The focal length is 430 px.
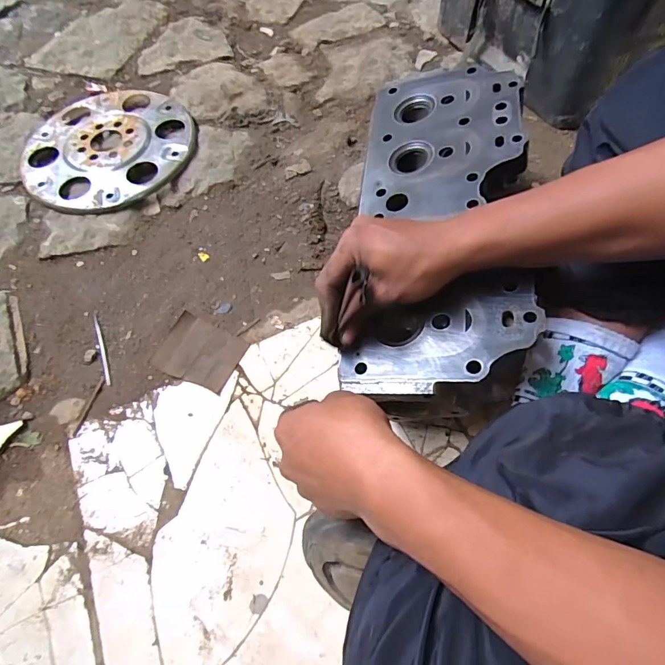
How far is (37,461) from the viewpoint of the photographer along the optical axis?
467 mm

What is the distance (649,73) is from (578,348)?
26.2 cm

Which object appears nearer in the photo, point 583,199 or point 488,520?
point 488,520

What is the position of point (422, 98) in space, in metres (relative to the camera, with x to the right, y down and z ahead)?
(0.111, -0.290, 0.535)

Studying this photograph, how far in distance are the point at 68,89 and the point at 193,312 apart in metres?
0.54

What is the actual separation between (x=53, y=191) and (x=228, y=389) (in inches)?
16.07

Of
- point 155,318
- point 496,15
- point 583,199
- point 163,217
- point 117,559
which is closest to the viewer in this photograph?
point 583,199

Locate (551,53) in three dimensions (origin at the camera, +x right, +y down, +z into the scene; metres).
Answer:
(0.324, -0.412, 0.640)

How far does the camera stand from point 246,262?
585 millimetres

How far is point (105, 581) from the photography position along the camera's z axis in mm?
410

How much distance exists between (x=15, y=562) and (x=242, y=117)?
26.23 inches

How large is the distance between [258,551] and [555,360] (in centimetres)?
34.2

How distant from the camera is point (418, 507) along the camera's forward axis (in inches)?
8.83

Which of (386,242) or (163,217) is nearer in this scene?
(386,242)

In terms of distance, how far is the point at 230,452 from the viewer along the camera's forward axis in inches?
18.31

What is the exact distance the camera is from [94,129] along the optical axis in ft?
2.21

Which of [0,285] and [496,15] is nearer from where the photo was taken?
[0,285]

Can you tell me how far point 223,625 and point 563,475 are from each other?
32.0 cm

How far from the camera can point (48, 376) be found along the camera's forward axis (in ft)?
1.67

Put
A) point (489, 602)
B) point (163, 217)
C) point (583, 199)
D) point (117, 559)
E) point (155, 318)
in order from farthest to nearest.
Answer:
point (163, 217) → point (155, 318) → point (117, 559) → point (583, 199) → point (489, 602)

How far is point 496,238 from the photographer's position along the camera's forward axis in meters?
0.33

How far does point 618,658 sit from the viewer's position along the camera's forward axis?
0.18 meters

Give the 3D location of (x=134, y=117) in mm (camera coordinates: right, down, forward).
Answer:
(-314, -341, 687)
